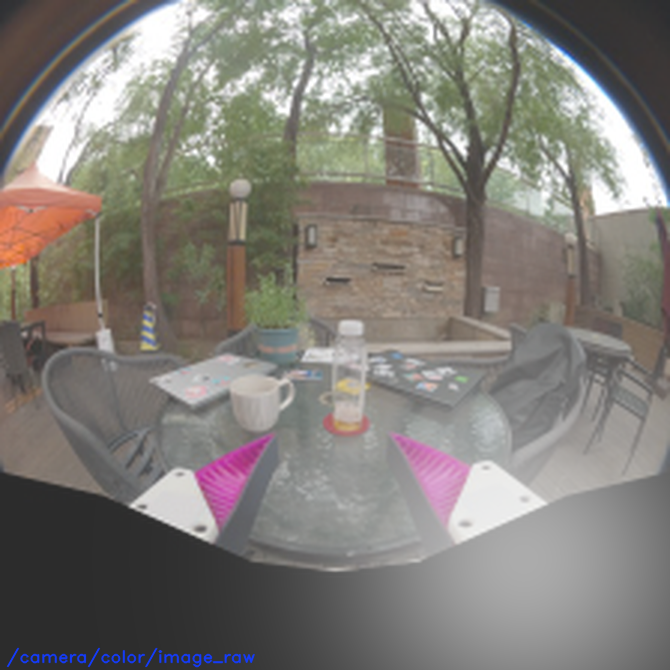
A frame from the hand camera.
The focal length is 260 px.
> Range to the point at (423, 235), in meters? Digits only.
3.36
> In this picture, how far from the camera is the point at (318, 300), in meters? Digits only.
3.44
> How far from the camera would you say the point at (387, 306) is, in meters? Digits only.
3.53
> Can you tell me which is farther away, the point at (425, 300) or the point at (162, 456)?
point at (425, 300)
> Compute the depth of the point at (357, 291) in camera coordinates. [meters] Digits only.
3.46
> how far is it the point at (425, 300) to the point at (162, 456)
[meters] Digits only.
3.66
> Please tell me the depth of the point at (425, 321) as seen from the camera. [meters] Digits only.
3.62
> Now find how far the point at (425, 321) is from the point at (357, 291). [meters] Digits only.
1.10
